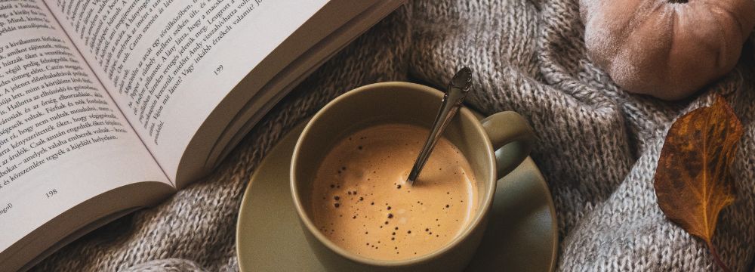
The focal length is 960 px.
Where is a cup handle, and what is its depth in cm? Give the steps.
Pixel: (509, 140)
Edges: (505, 111), (513, 169)
Span in pixels = √((513 - 505)² + (169 - 111)²) = 59 px
Physical span ≈ 2.7 cm
Distance from the camera = focal length · physical span / span in pixels = 960 · 2.7 / 59 = 43.9 cm
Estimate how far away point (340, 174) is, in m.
0.478
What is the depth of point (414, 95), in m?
0.466
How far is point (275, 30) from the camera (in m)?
0.461
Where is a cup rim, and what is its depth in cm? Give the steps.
Pixel: (410, 260)
Edges: (291, 184), (496, 180)
Span in pixels = √((496 - 291)² + (184 - 180)²) = 205 px
Physical span ≈ 9.0 cm
Distance from the camera = focal length · physical span / span in pixels = 960 · 9.0 / 205 = 42.1 cm
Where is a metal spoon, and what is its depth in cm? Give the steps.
Pixel: (444, 116)
Edges: (409, 184), (468, 68)
Span in pixels = √((468 - 409)² + (184 - 68)²) = 130 px
Physical span ≈ 6.1 cm
Distance from the camera = focal length · physical span / span in pixels = 960 · 6.1 / 130 = 45.0 cm
